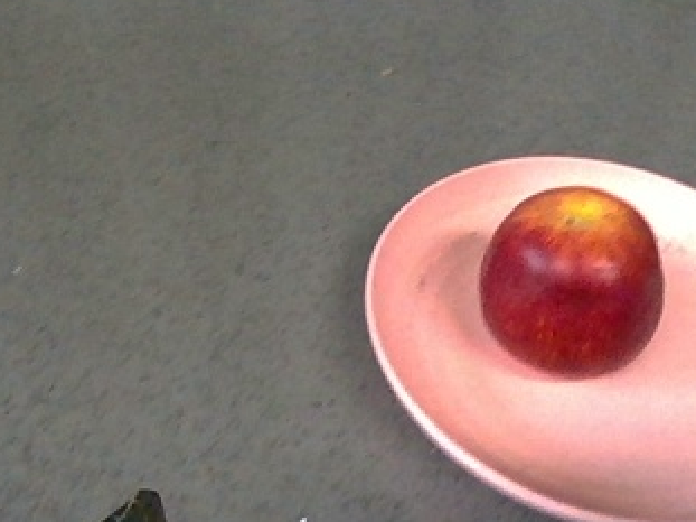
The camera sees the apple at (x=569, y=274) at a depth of 354 mm.
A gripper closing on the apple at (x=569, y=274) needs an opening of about 76 mm.
